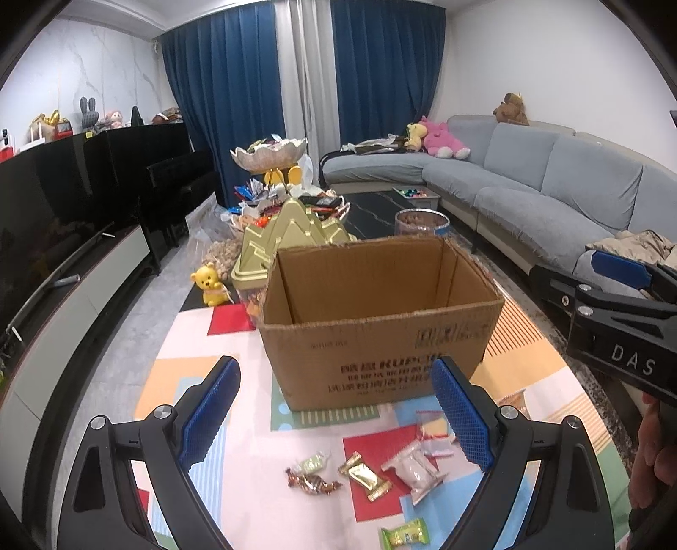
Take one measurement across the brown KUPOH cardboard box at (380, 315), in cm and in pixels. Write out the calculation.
Actual span ~ 20.1 cm
Edges: (373, 240), (390, 401)
Apparent span = sqrt((390 - 373)**2 + (401 - 240)**2) = 162 px
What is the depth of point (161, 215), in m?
1.553
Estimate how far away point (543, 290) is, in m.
0.110
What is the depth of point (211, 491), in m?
0.202
